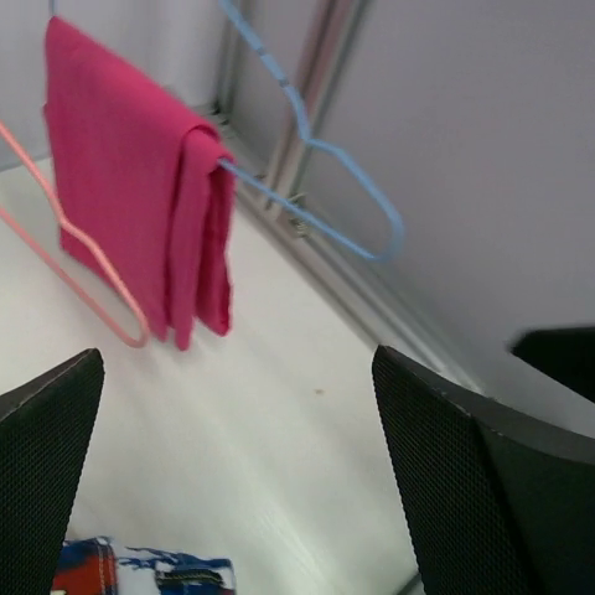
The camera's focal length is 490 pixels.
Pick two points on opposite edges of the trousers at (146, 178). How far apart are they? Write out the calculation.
Actual size ≈ 28.5 cm
Edges: (45, 42), (231, 293)
Size in the image = √((231 − 45)² + (293 − 42)²) = 312 px
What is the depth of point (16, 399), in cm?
10.2
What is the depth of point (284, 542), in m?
0.486
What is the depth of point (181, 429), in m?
0.529
